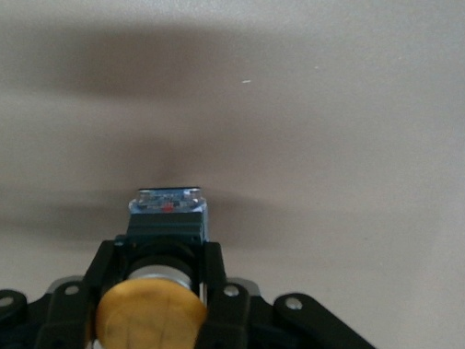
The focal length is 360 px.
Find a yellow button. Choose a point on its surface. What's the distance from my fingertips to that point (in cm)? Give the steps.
Where the fingertips would meet: at (163, 263), depth: about 16.4 cm
Yellow button: at (152, 314), depth: about 10.9 cm
Forward = object depth - fingertip depth = 10.9 - 16.4 = -5.5 cm
Right of the fingertips: about 0.0 cm
Down from the fingertips: about -0.4 cm
Total distance = sqrt(forward^2 + right^2 + down^2) = sqrt((-5.5)^2 + 0.0^2 + (-0.4)^2) = 5.5 cm
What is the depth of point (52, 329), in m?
0.092
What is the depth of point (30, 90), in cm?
16.7
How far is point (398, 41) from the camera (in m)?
0.166
